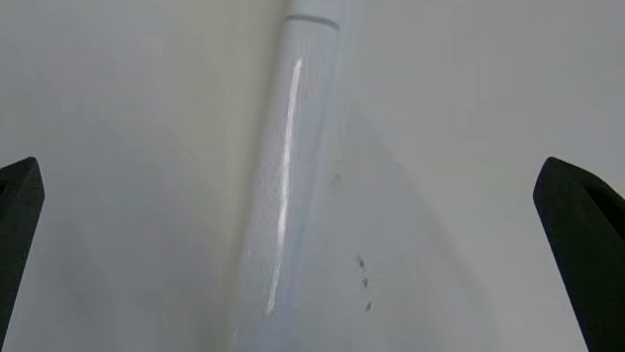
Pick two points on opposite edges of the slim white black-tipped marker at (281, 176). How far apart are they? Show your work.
Actual size ≈ 2.0 cm
Edge pixels: (254, 171), (316, 184)
Size in the image = √((316 - 254)² + (184 - 171)²) = 63 px
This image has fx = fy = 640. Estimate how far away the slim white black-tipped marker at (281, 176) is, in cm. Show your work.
Distance = focal length × actual size / size in the image = 640 × 2.0 / 63 = 20.3 cm
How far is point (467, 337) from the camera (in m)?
0.188
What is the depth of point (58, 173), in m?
0.196
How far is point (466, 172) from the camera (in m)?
0.200
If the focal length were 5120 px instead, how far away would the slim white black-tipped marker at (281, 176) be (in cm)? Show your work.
Distance = focal length × actual size / size in the image = 5120 × 2.0 / 63 = 162.5 cm
